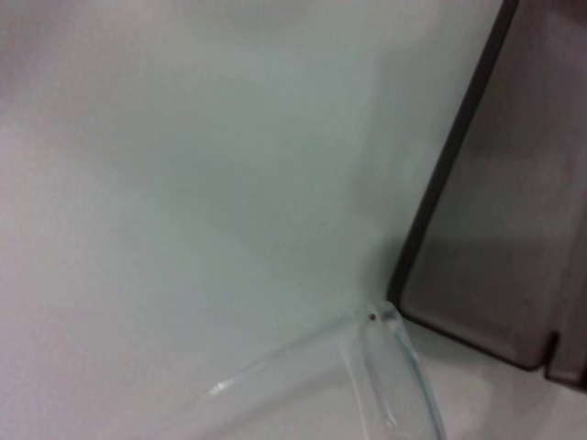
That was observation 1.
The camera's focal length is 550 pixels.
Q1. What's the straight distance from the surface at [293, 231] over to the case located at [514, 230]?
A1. 0.091 metres

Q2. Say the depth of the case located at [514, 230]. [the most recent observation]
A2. 0.231 metres

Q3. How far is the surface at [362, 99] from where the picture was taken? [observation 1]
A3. 0.236 metres

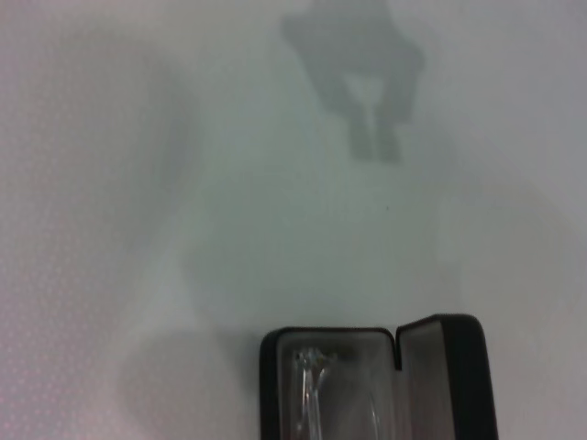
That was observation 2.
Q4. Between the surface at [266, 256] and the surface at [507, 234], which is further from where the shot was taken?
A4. the surface at [507, 234]

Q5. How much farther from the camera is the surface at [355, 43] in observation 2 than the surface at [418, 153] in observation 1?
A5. 0.092 metres

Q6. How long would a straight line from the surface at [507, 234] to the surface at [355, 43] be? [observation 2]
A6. 0.152 metres

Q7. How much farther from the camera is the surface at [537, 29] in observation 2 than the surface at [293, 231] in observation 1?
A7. 0.213 metres

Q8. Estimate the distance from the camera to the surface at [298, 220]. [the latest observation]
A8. 0.278 metres

